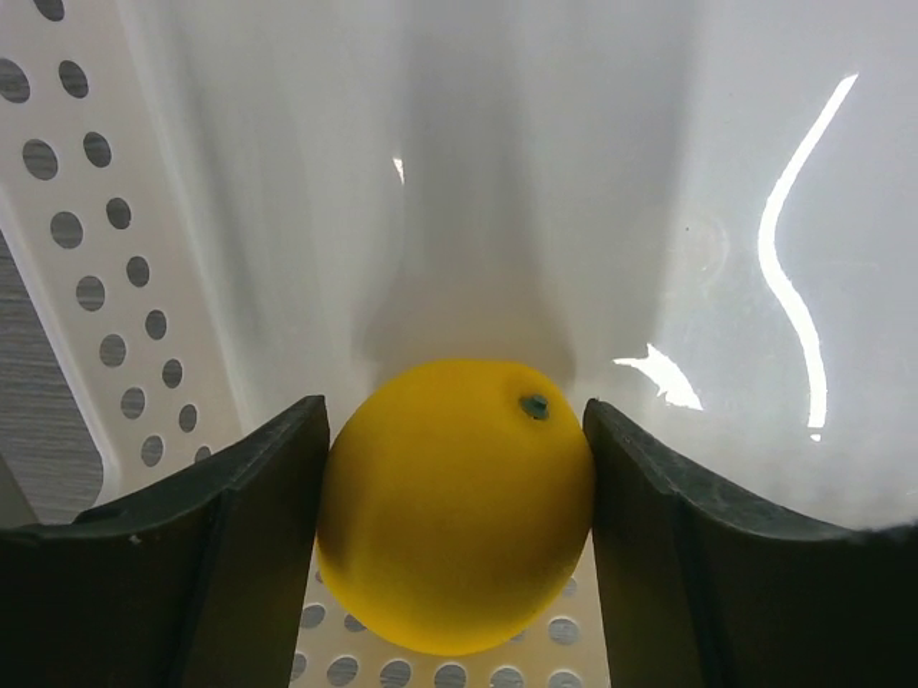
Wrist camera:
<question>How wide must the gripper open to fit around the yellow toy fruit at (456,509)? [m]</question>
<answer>0.059</answer>
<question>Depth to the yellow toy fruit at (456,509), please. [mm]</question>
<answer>111</answer>
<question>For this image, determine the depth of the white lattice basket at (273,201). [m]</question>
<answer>0.150</answer>
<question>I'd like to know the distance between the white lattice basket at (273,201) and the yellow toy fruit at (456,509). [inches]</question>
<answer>3.7</answer>
